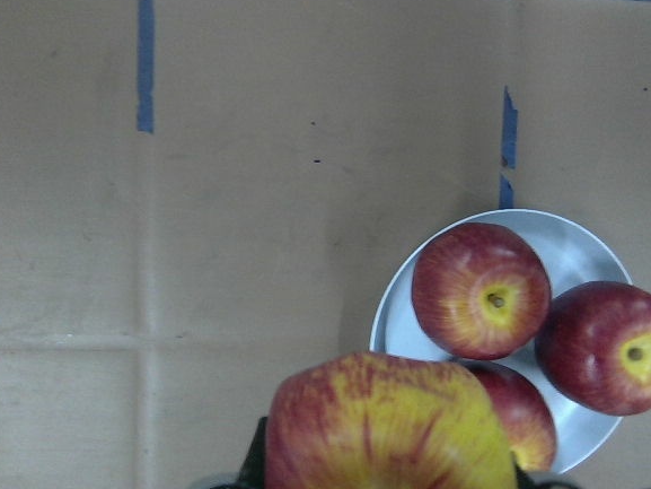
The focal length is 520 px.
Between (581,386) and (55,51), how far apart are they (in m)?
0.374

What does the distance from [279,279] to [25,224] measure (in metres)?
0.162

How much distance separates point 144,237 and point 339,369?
0.237 m

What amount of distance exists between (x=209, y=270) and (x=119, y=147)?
95 mm

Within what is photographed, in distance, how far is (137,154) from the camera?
33.2 centimetres

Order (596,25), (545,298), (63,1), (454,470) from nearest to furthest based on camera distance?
1. (454,470)
2. (545,298)
3. (63,1)
4. (596,25)

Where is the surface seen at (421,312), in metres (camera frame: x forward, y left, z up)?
(0.302, -0.055, -0.039)

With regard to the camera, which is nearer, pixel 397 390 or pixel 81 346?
pixel 397 390

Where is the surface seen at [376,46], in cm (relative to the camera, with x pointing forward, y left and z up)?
(34.0, -3.3, 12.7)

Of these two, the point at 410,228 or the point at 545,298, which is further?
the point at 410,228

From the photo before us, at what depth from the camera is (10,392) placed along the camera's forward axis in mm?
335

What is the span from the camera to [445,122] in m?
0.347

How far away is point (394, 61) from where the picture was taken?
342 millimetres

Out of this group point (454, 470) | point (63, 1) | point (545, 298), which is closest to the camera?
point (454, 470)

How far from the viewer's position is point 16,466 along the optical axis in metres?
0.338

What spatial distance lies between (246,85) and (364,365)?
0.812ft

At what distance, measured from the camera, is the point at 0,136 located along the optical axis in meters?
0.324

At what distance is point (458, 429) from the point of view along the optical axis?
11.9 centimetres

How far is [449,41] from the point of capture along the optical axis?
34.4cm

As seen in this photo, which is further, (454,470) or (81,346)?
(81,346)

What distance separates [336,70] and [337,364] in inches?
9.75

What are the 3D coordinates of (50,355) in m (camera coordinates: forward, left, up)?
(0.336, 0.177, -0.071)

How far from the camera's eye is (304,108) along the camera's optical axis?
1.112 ft
